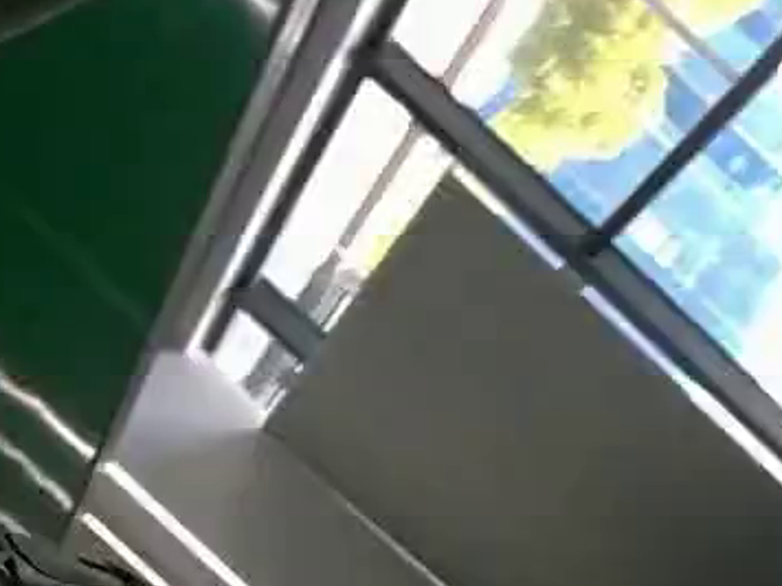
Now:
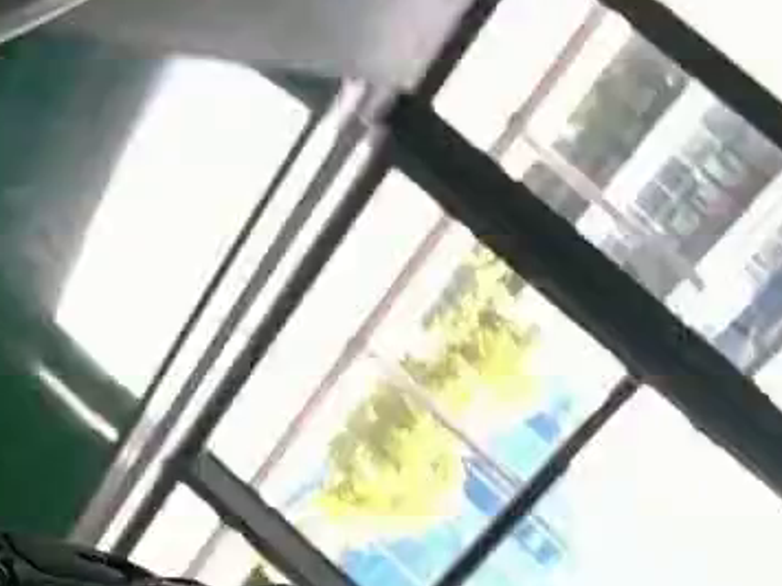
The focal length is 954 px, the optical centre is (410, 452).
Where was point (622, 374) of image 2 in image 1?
out of view
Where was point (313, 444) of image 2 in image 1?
[500, 50]
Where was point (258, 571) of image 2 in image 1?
[447, 183]
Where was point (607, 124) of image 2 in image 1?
out of view
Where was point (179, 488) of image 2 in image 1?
[364, 86]
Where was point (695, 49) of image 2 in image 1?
out of view
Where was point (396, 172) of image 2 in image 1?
out of view
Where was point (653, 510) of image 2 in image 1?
out of view
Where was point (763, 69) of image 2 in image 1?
out of view
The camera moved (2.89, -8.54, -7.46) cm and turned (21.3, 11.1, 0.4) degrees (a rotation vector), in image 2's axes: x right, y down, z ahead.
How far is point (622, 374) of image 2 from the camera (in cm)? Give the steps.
Same point in image 1: out of view, so can't triangulate
Estimated depth ≈ 267.7 cm
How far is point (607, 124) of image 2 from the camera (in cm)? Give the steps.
Same point in image 1: out of view, so can't triangulate
Estimated depth ≈ 256.3 cm
